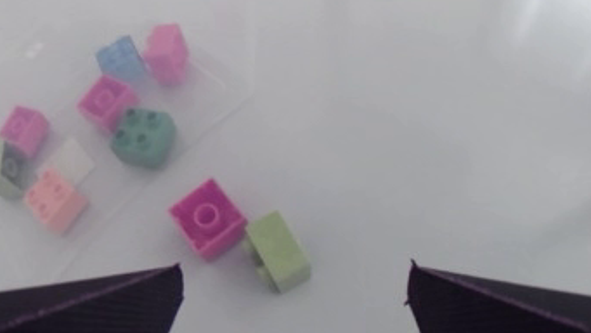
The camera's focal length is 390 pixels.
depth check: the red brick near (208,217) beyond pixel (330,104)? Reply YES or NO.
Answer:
NO
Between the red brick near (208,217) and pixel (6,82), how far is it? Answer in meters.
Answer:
~0.273 m
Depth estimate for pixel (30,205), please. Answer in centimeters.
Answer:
~21.0 cm
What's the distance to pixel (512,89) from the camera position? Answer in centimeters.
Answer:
~25.7 cm
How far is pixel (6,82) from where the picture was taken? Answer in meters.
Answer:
~0.299 m
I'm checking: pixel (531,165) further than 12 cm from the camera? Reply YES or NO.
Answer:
YES
